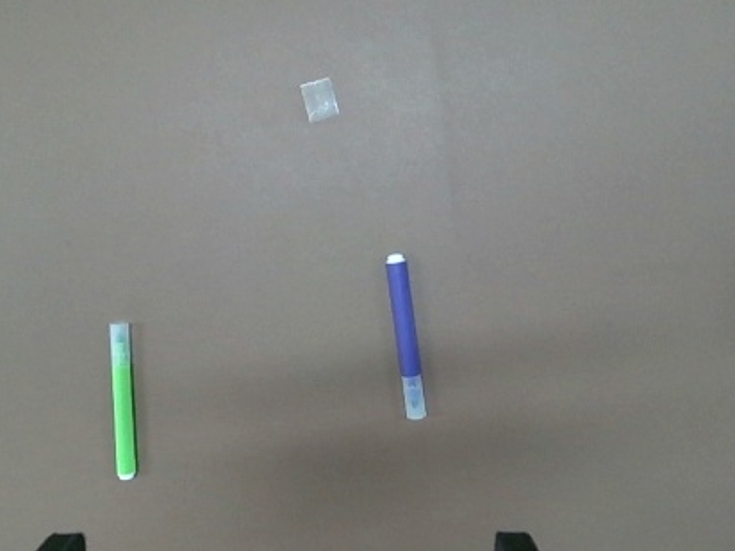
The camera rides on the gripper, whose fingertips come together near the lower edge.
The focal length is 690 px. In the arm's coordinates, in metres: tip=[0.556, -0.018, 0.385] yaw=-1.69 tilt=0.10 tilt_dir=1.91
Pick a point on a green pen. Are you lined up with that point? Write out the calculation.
Green pen: at (118, 332)
Going straight down, the gripper lands at: (367, 300)
Gap right in the picture ≈ -0.204 m
Gap up in the picture ≈ -0.025 m
Picture right, in the arm's axes = (cos(yaw), sin(yaw)) = (cos(-1.69), sin(-1.69)) = (-0.119, -0.993)
Picture up, in the arm's axes = (-sin(yaw), cos(yaw)) = (0.993, -0.119)
Move = gap right × picture right + gap up × picture up = -0.204 × (-0.119, -0.993) + (-0.025) × (0.993, -0.119) = (-0.001, 0.206) m
New position = tip + move = (0.556, -0.018) + (-0.001, 0.206) = (0.555, 0.188) m
Length of the move = √((-0.001)² + 0.206²) = 0.206 m
Lined up (within 0.02 m)? 0.206 ≥ 0.02, so no
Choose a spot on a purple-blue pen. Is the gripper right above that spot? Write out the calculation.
Purple-blue pen: at (395, 263)
Going straight down, the gripper lands at: (367, 300)
Gap right in the picture ≈ 0.023 m
Gap up in the picture ≈ 0.030 m
Picture right, in the arm's axes = (cos(yaw), sin(yaw)) = (cos(-1.69), sin(-1.69)) = (-0.119, -0.993)
Picture up, in the arm's axes = (-sin(yaw), cos(yaw)) = (0.993, -0.119)
Move = gap right × picture right + gap up × picture up = 0.023 × (-0.119, -0.993) + 0.030 × (0.993, -0.119) = (0.027, -0.026) m
New position = tip + move = (0.556, -0.018) + (0.027, -0.026) = (0.583, -0.044) m
Length of the move = √(0.027² + (-0.026)²) = 0.037 m
Lined up (within 0.02 m)? 0.037 ≥ 0.02, so no
